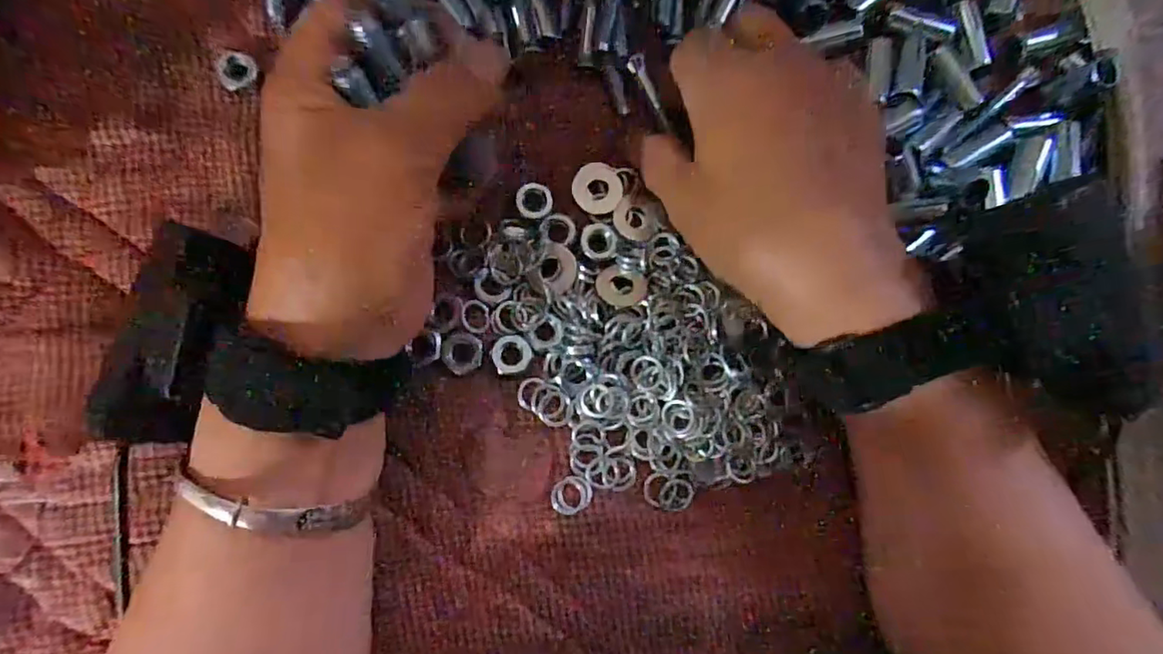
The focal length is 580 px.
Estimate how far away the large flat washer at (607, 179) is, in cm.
25.4
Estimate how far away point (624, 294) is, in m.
0.244
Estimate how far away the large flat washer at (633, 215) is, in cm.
25.4
